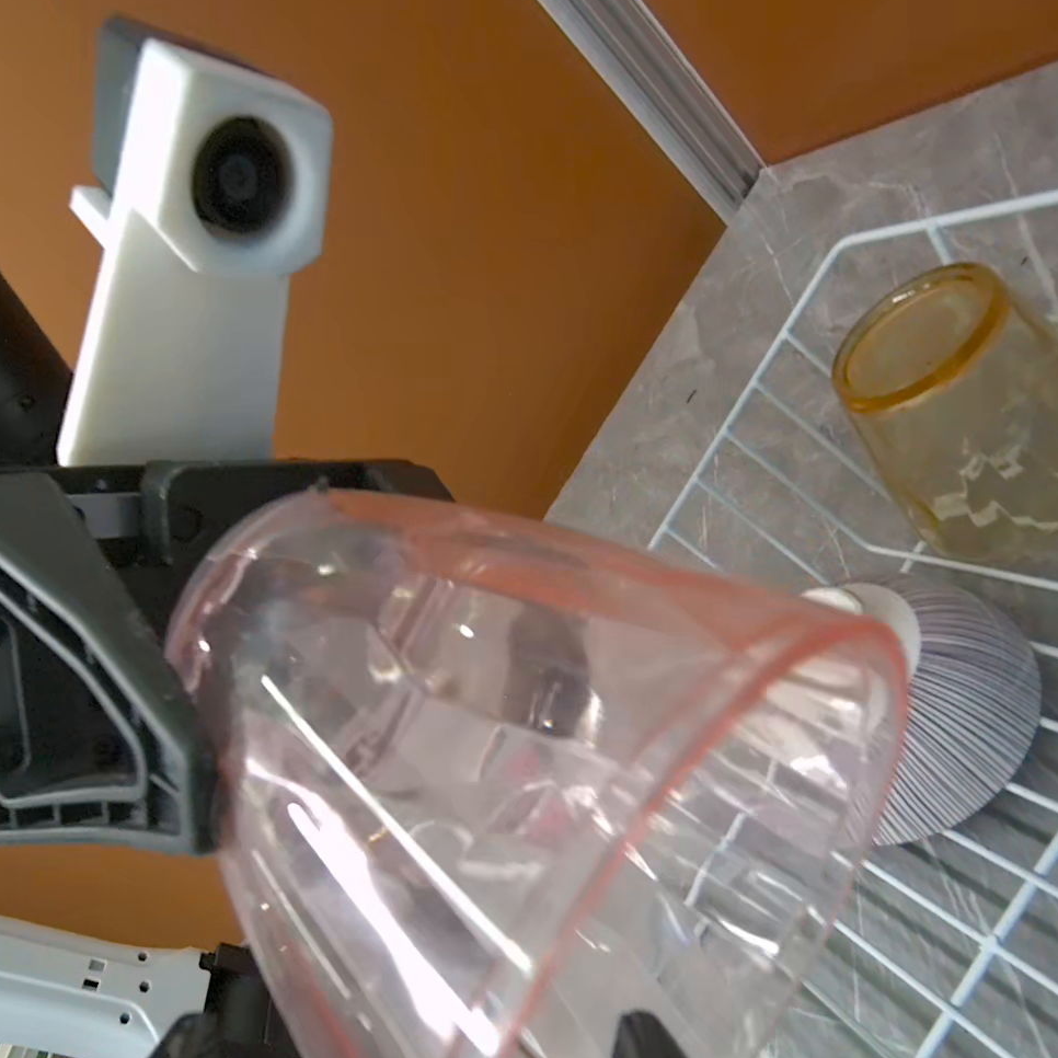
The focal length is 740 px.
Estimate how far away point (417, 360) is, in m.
0.704
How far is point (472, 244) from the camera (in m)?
0.689
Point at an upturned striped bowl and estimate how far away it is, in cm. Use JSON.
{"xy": [957, 721], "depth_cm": 26.6}
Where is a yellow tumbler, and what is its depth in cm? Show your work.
Pixel: (980, 423)
Opposite edges: (913, 278), (1046, 537)
Span in the image = sqrt((1046 - 913)^2 + (537 - 278)^2) = 291 px
True span ≈ 11.3 cm
Distance from the camera = focal length * true span / span in the image = 740 * 11.3 / 291 = 28.7 cm
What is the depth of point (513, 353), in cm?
72.8
